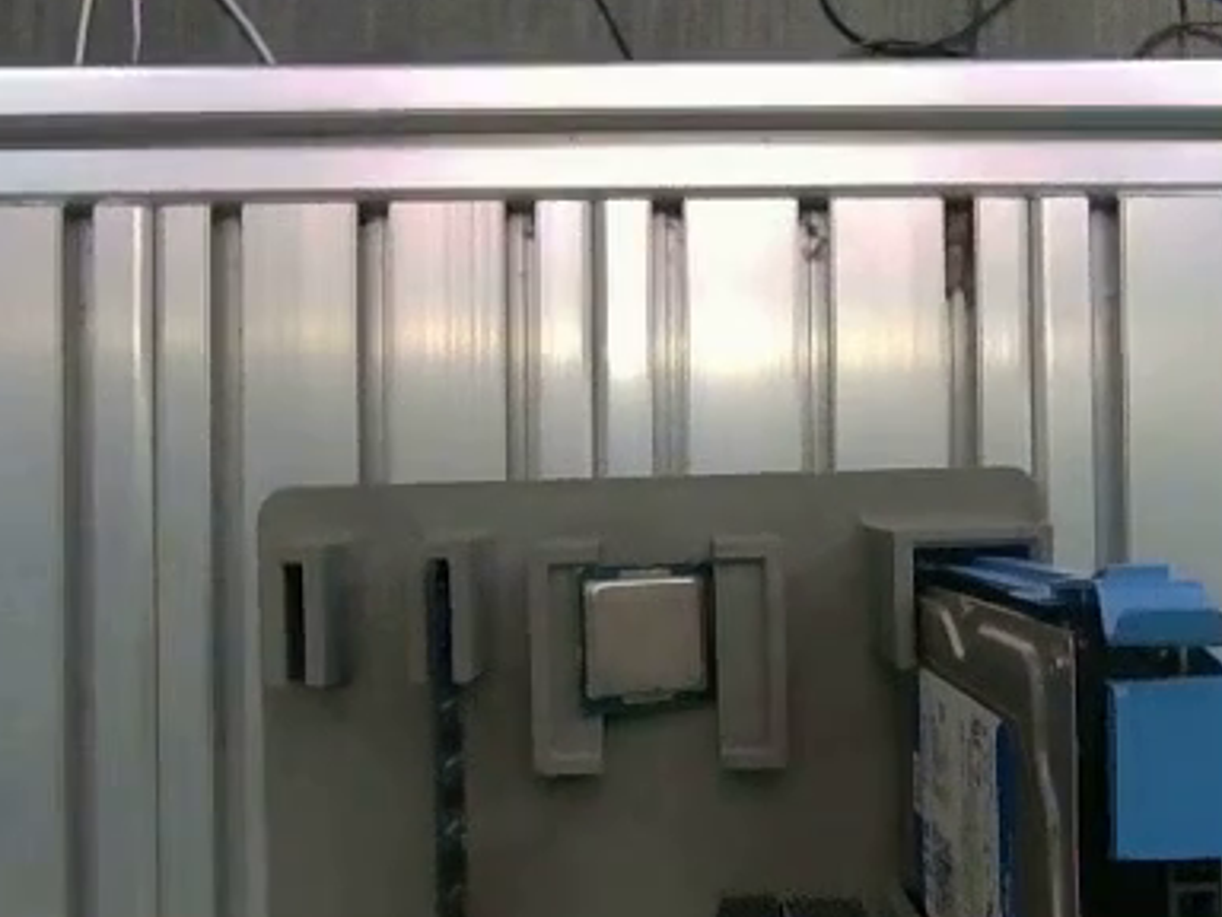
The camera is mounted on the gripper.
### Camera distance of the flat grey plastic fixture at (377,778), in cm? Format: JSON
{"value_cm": 33.0}

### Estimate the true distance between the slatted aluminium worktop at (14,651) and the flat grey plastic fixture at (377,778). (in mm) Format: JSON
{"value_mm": 106}

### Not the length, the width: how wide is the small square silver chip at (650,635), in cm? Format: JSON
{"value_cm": 3.1}

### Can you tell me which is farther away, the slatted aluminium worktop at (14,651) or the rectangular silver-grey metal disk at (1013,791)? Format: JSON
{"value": "slatted aluminium worktop"}

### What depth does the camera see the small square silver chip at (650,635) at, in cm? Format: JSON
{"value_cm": 32.4}

